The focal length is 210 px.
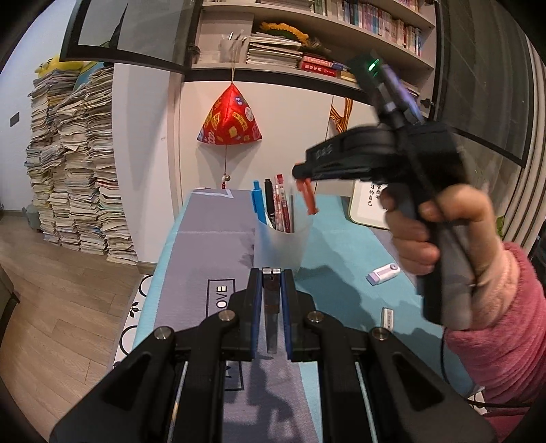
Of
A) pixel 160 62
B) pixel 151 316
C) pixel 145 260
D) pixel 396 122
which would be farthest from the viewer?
pixel 145 260

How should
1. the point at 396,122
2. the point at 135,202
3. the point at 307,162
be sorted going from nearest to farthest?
the point at 396,122
the point at 307,162
the point at 135,202

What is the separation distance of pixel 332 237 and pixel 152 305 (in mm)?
348

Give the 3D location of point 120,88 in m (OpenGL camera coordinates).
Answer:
(-0.506, 0.444, -0.441)

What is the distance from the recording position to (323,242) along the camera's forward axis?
39.9 centimetres

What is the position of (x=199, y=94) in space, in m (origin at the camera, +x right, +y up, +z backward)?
(-0.246, 0.420, -0.565)

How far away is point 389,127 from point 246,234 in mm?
321

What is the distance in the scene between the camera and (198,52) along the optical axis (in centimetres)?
52.6

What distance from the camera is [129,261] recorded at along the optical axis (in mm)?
886

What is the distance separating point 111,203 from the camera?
2.462ft

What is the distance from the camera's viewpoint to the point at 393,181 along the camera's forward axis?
5.35 inches

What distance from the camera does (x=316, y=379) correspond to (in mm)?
177

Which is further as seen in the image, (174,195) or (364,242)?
(174,195)

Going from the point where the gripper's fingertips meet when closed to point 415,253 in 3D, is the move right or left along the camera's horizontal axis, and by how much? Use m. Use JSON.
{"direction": "right", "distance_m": 0.097}

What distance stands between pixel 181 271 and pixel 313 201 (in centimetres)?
21.4

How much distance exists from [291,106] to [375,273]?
578 mm

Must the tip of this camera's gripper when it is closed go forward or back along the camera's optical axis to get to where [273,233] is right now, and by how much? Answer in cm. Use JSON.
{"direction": "forward", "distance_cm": 12.2}

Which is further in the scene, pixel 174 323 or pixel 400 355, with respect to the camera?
pixel 174 323

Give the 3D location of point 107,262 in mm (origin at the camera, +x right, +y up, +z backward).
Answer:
(-901, -217, -853)

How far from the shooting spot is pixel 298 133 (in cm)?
67.9

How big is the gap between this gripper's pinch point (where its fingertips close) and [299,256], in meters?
0.159

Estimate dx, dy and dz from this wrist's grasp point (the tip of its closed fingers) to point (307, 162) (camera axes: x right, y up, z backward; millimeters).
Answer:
(28, 84, -36)

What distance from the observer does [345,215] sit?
508 mm

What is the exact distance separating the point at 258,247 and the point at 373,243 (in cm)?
27.1

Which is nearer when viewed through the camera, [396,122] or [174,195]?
[396,122]

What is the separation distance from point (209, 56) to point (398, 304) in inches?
35.48

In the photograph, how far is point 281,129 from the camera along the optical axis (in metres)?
0.665
